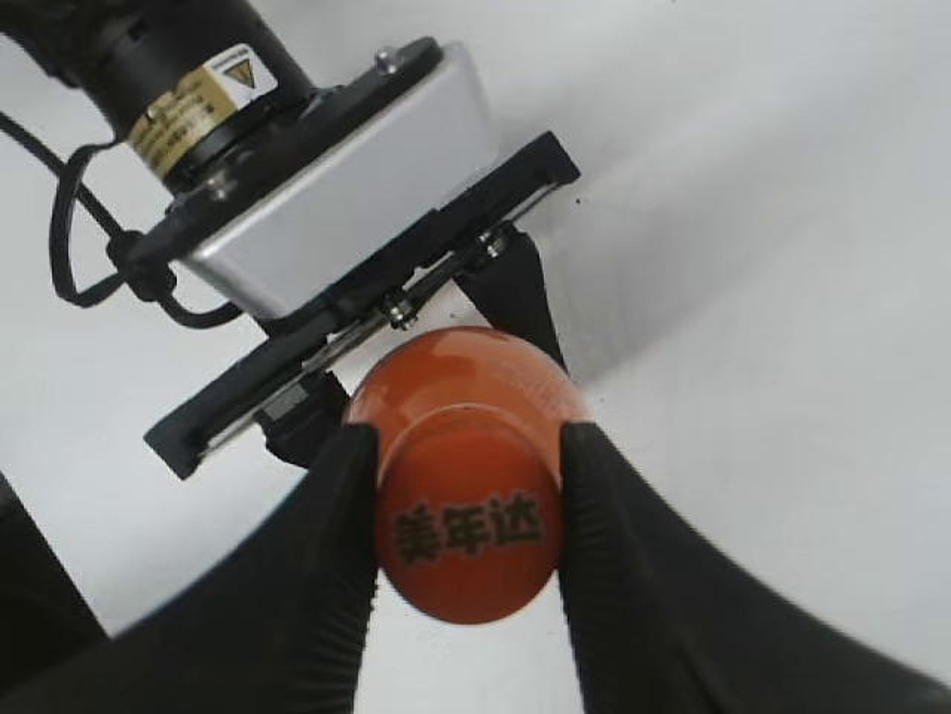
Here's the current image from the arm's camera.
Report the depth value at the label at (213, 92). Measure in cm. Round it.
21
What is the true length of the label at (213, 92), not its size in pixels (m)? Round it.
0.05
